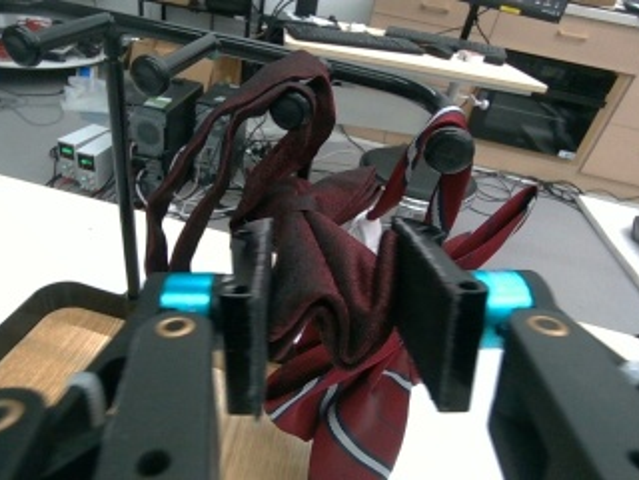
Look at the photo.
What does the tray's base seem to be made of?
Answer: It seems to be made of wood.
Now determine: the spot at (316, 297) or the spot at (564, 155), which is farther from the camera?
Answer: the spot at (564, 155)
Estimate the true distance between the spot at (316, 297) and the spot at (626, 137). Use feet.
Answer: Approximately 9 ft.
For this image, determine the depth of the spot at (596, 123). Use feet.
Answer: 7 ft or so.
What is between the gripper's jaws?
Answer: Dark red fabric that looks like a necktie is between the jaws.
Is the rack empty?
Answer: No, fabric hangs on it.
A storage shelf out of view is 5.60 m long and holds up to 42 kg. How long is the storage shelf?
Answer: The storage shelf is 5.60 m long.
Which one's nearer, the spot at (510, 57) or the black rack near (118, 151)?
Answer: The nearer one is the black rack near (118, 151).
